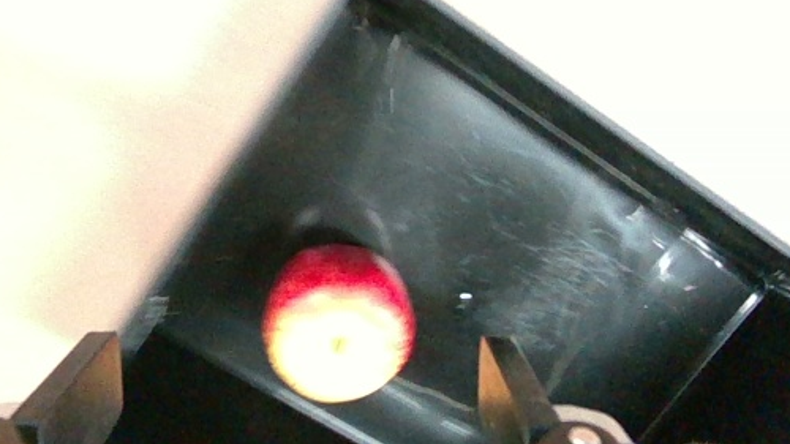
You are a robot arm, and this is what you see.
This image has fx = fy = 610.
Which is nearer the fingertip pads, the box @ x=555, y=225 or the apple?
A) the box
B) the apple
B
